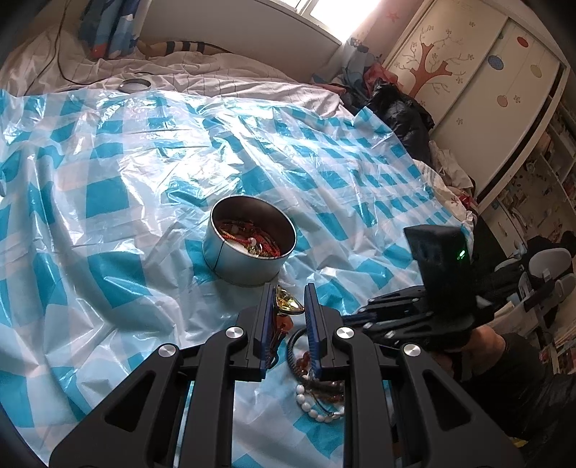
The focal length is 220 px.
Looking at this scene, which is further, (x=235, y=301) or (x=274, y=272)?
(x=274, y=272)

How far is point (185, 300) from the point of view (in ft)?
0.627

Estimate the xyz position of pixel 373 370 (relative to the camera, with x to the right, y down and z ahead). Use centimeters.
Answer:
(2.8, 4.4, 5.8)

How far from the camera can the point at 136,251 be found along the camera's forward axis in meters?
0.179

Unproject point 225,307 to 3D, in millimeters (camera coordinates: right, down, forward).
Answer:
(-59, 72, 204)

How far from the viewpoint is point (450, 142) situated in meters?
1.145

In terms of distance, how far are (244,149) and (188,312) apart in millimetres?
302

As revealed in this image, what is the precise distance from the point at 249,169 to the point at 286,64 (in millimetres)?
1074

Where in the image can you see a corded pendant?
(286,302)

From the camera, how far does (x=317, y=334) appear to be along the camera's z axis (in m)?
0.079

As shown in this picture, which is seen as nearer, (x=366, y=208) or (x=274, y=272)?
(x=274, y=272)

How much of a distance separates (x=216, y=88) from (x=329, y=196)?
20.60 inches

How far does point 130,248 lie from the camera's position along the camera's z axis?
177 millimetres

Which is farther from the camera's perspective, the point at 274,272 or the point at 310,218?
the point at 310,218

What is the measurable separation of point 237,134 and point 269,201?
19.8cm

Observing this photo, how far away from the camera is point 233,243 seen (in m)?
0.233

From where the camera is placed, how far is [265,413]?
0.133m

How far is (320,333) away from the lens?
0.080 m
